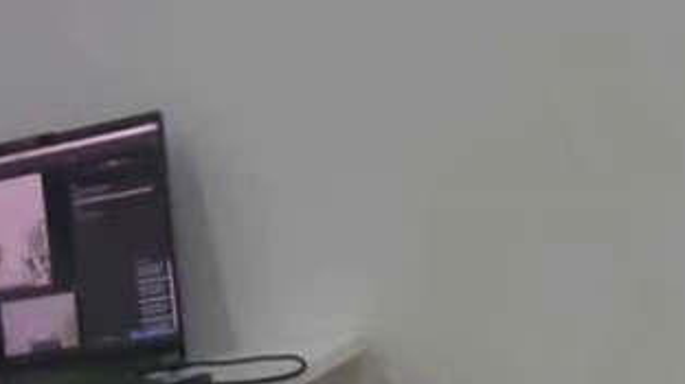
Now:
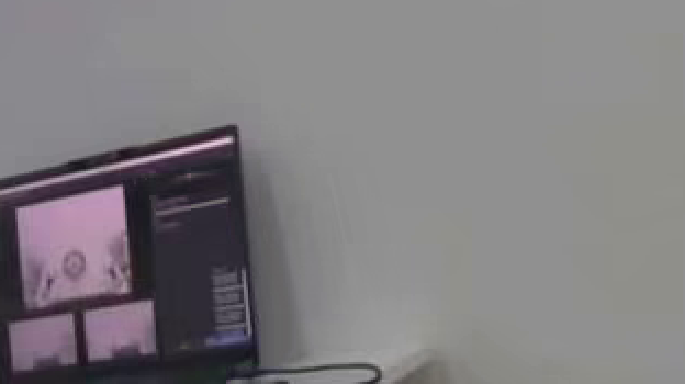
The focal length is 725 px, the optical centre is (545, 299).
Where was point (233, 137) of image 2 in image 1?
[158, 123]
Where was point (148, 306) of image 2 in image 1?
[69, 298]
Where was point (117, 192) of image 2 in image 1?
[34, 180]
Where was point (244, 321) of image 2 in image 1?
[170, 313]
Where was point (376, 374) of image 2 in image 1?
[301, 365]
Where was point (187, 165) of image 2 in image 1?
[109, 153]
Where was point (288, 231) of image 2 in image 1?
[216, 221]
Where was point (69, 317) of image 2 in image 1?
out of view
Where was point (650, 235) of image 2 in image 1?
[581, 226]
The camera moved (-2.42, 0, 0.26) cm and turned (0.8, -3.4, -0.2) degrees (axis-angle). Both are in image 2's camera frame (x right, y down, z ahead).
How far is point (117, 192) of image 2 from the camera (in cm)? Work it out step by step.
Same point in image 1: (34, 180)
Lens distortion: too large to triangulate
Depth: about 79.9 cm
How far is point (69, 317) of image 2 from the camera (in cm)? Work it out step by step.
Same point in image 1: out of view, so can't triangulate
Depth: about 81.9 cm
